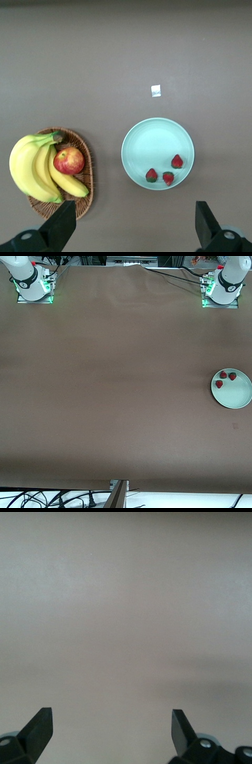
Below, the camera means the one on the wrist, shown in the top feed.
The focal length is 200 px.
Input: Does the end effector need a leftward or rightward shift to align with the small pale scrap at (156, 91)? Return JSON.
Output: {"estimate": "right"}
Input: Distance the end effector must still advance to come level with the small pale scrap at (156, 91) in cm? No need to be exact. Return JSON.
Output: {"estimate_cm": 41}
